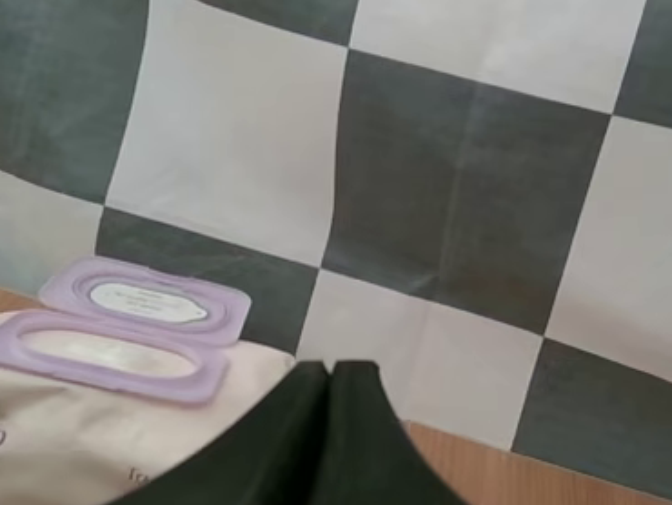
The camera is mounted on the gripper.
Prompt: Depth of the spot at pixel (516, 407) from the viewer?
Response: ~18.2 inches.

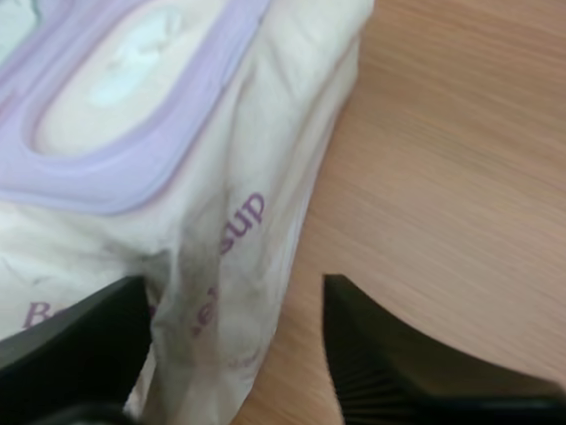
Prompt: Depth of the spot at pixel (272, 424) from the viewer?
Response: ~5.3 inches.

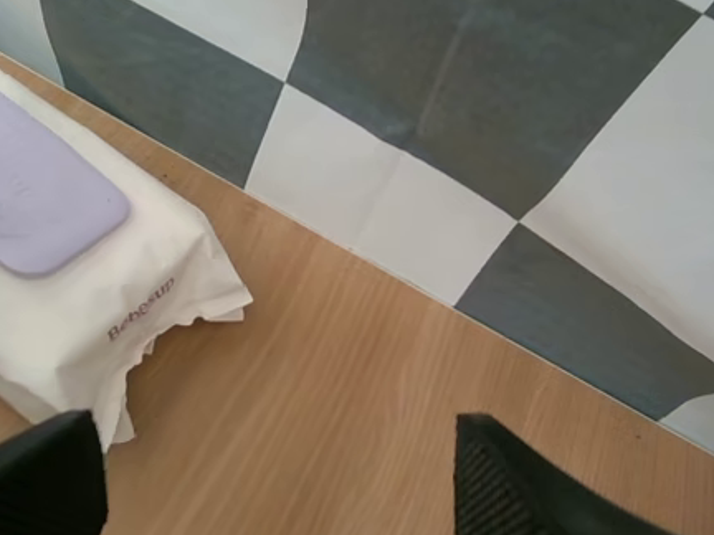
Prompt: Depth of the spot at pixel (47, 296) from the viewer?
Response: ~10.5 inches.

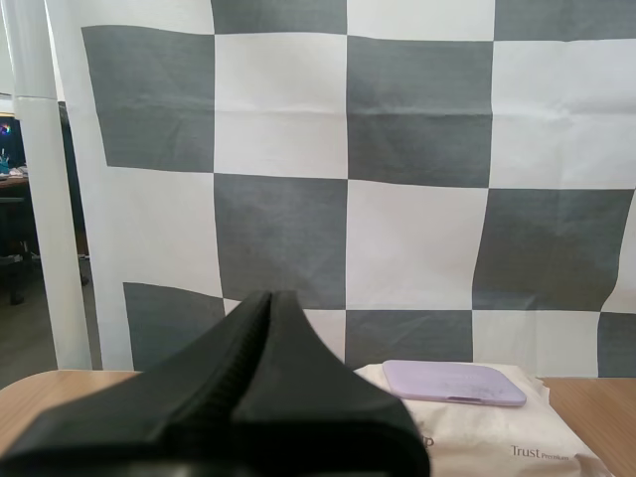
Prompt: Depth of the spot at pixel (527, 403) from the viewer?
Response: ~12.0 inches.

